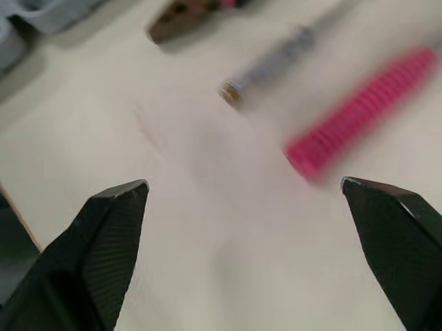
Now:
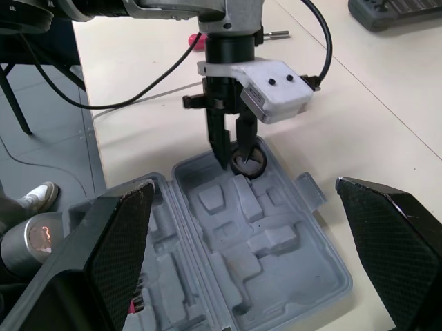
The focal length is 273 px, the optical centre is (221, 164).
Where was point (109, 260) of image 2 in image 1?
on the gripper
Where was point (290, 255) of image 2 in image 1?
out of view
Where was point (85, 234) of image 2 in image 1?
on the gripper
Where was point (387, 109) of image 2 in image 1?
out of view
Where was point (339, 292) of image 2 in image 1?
out of view
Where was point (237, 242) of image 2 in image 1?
out of view
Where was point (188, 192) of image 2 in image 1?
out of view
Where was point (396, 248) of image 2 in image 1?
on the gripper
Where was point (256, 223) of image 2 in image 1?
out of view
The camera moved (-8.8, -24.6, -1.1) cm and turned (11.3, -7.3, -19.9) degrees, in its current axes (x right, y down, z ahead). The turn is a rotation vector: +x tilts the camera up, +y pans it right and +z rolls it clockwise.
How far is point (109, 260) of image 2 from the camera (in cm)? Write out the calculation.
In image 1: it moves with the camera, so can't triangulate
Depth ≈ 6.3 cm
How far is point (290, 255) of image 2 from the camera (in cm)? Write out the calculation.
In image 1: out of view, so can't triangulate
Depth ≈ 27.1 cm
